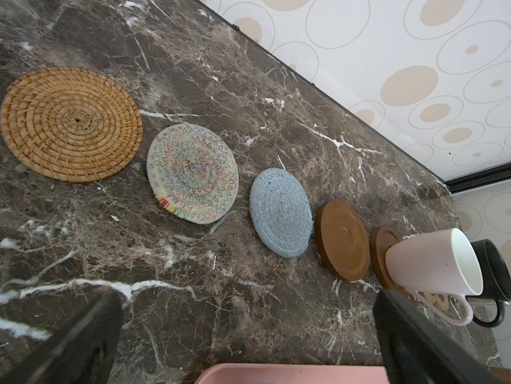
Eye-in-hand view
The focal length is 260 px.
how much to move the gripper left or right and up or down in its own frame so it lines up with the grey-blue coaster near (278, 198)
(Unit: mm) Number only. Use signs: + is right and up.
43, -105

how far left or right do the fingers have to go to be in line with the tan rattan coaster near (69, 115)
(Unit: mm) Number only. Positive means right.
-157

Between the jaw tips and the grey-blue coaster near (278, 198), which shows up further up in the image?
the grey-blue coaster near (278, 198)

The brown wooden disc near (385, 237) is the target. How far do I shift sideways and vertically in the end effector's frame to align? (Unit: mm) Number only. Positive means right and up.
242, -223

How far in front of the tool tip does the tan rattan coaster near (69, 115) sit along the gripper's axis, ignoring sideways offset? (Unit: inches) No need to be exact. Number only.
6

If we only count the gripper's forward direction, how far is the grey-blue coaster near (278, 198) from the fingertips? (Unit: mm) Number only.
218

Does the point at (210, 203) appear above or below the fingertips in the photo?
above

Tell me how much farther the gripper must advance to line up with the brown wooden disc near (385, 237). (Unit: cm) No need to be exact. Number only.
28

